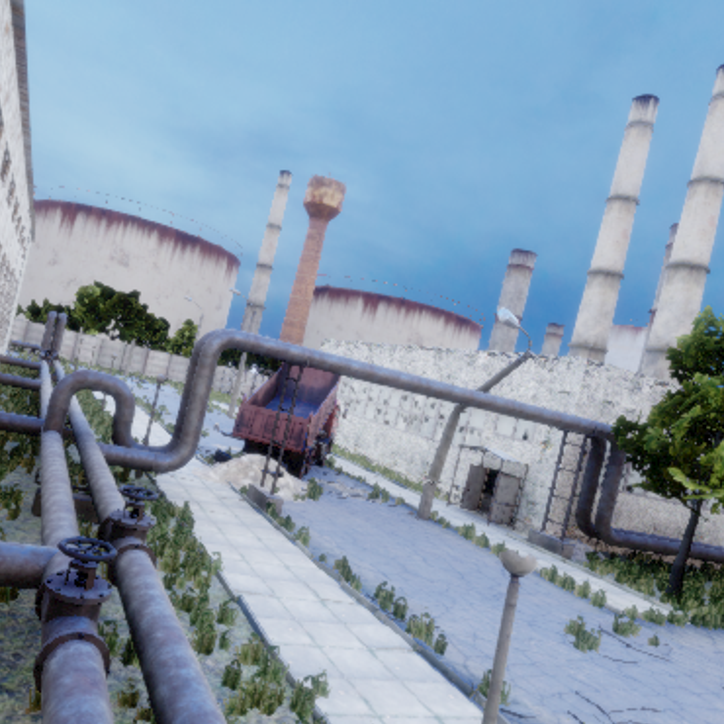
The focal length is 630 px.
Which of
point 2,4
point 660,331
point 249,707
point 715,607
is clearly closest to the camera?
point 249,707

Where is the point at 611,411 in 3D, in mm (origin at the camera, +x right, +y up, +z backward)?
(10439, -2222, -28989)

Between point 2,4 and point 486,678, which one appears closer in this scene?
point 486,678

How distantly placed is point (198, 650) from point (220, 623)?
52.6 inches

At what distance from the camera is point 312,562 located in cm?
1543

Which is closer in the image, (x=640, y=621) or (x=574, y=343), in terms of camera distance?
(x=640, y=621)

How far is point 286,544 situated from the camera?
53.8 ft

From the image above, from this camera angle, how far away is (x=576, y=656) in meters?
13.9

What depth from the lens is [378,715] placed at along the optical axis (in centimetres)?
887

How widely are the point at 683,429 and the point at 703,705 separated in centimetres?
1103

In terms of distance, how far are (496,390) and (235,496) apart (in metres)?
16.2

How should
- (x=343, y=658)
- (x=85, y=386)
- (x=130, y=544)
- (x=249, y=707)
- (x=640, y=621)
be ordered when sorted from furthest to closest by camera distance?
(x=640, y=621), (x=85, y=386), (x=343, y=658), (x=130, y=544), (x=249, y=707)

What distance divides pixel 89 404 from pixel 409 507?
1790cm

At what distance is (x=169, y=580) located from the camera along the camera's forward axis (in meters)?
11.1

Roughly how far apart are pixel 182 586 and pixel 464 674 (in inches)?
207

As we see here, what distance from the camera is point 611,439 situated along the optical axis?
26144mm

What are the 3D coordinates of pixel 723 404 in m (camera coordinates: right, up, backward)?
(10.97, -1.36, -21.45)

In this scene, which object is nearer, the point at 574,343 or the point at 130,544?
the point at 130,544

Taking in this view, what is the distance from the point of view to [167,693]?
565 centimetres

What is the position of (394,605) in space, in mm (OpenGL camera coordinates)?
(553, -5006, -12958)

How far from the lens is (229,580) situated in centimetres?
1237

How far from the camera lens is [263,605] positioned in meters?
11.7

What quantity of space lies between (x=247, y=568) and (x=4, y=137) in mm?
14317
